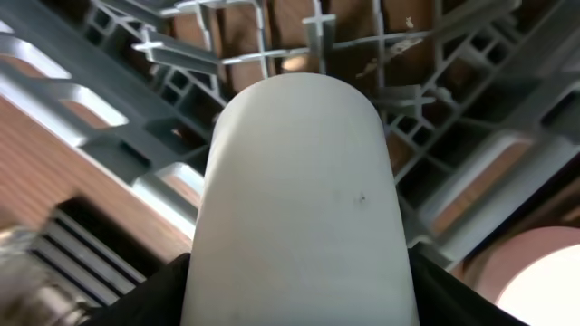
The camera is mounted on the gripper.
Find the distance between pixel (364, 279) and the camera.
about 67mm

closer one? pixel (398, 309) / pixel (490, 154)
pixel (398, 309)

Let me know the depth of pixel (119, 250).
about 247mm

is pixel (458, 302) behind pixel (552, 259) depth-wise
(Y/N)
N

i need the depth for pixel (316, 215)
about 71mm

